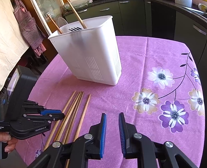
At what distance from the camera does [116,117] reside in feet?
0.686

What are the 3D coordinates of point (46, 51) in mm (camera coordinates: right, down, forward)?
(-839, -489, 1296)

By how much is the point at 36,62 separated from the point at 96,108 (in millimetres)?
2505

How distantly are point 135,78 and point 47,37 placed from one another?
4.318 feet

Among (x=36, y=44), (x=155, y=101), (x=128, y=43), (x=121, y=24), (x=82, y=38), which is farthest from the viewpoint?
(x=121, y=24)

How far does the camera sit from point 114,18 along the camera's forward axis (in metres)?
1.432

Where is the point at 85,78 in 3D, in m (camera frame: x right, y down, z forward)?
(-0.051, -0.017, 0.288)

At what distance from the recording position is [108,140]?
184 mm

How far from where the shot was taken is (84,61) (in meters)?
0.219

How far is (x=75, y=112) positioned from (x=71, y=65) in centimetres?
11.9

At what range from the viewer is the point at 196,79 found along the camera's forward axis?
199mm

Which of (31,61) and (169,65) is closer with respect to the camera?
(169,65)

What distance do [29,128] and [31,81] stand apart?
0.243ft

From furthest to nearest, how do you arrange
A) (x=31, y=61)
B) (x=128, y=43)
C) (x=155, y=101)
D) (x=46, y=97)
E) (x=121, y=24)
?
(x=31, y=61), (x=121, y=24), (x=128, y=43), (x=46, y=97), (x=155, y=101)

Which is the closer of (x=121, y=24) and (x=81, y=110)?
(x=81, y=110)

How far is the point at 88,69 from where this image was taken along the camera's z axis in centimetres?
24.0

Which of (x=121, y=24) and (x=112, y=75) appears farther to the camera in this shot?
(x=121, y=24)

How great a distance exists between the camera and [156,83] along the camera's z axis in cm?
23.2

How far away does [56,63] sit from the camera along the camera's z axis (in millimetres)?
427

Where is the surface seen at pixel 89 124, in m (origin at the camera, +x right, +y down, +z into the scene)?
(-0.033, 0.089, 0.217)

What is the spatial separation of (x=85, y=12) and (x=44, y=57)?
4.440 ft

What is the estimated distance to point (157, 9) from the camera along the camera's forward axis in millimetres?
846

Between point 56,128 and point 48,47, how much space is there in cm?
135.3
